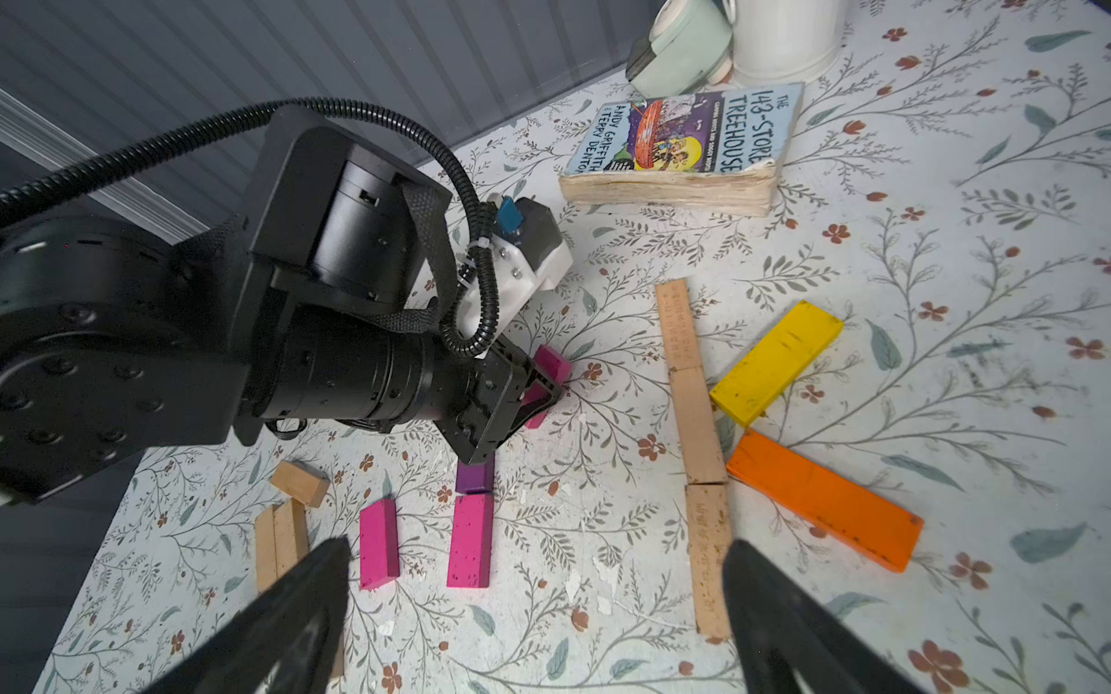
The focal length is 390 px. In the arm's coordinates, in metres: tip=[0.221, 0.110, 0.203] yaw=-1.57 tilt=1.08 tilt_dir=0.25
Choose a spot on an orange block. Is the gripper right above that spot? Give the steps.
Orange block: at (823, 498)
Where the gripper would land: (668, 590)
Gap right in the picture ≈ 0.095 m
Gap up in the picture ≈ 0.042 m
Picture right, in the arm's axes = (cos(yaw), sin(yaw)) = (cos(-1.57), sin(-1.57)) = (0.001, -1.000)
Picture up, in the arm's axes = (-sin(yaw), cos(yaw)) = (1.000, 0.001)
Move = gap right · picture right + gap up · picture up = 0.095 · (0.001, -1.000) + 0.042 · (1.000, 0.001) = (0.042, -0.095) m
Goal = tip + move = (0.221, 0.110) + (0.042, -0.095) = (0.263, 0.015) m
Length of the move = √(0.042² + (-0.095)²) = 0.104 m
Lined up (within 0.02 m)? 0.104 ≥ 0.02, so no
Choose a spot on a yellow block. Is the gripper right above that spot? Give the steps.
Yellow block: at (775, 360)
Where the gripper would land: (668, 590)
Gap right in the picture ≈ 0.093 m
Gap up in the picture ≈ 0.124 m
Picture right, in the arm's axes = (cos(yaw), sin(yaw)) = (cos(-1.57), sin(-1.57)) = (0.001, -1.000)
Picture up, in the arm's axes = (-sin(yaw), cos(yaw)) = (1.000, 0.001)
Move = gap right · picture right + gap up · picture up = 0.093 · (0.001, -1.000) + 0.124 · (1.000, 0.001) = (0.124, -0.093) m
Goal = tip + move = (0.221, 0.110) + (0.124, -0.093) = (0.345, 0.017) m
Length of the move = √(0.124² + (-0.093)²) = 0.155 m
Lined up (within 0.02 m)? 0.155 ≥ 0.02, so no
